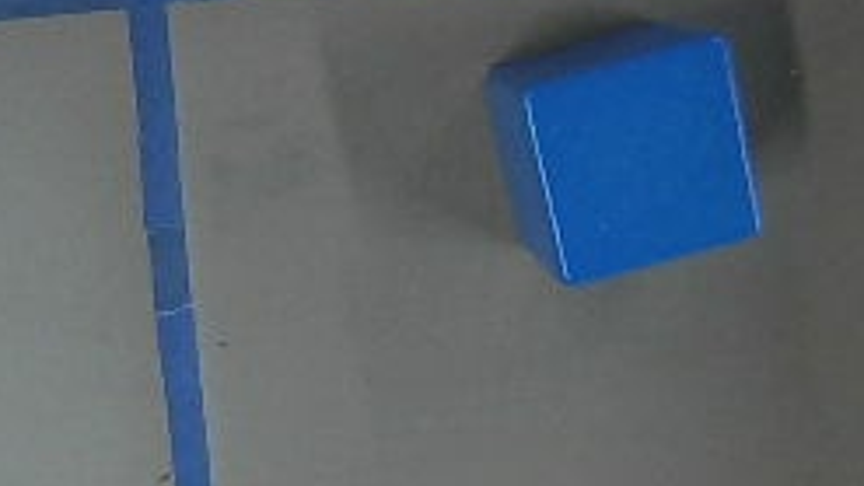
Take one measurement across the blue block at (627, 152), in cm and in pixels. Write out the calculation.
Actual size ~ 5.5 cm
Endpoints: (598, 41), (657, 261)
Apparent size = sqrt((657 - 598)**2 + (261 - 41)**2) = 228 px
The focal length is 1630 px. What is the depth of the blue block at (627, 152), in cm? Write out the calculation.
Depth = focal length * actual size / apparent size = 1630 * 5.5 / 228 = 39.3 cm
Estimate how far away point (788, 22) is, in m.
0.421
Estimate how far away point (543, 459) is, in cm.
45.1
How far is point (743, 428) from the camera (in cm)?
45.1
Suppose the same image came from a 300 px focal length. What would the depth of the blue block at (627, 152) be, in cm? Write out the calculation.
Depth = focal length * actual size / apparent size = 300 * 5.5 / 228 = 7.2 cm
